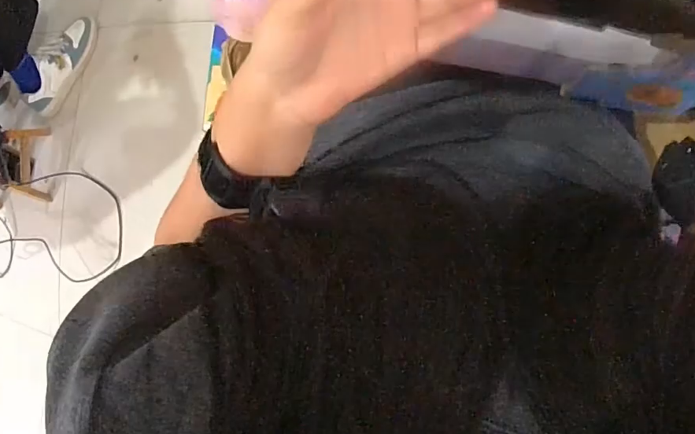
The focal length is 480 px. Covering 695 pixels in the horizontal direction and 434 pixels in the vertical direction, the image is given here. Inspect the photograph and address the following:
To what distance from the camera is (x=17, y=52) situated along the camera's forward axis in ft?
2.918

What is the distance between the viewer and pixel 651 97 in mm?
313

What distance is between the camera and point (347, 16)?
0.792ft

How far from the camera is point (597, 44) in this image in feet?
0.901

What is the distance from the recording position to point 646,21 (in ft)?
0.804

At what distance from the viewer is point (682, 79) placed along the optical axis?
28.5 centimetres

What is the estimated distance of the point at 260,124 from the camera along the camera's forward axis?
0.881 ft
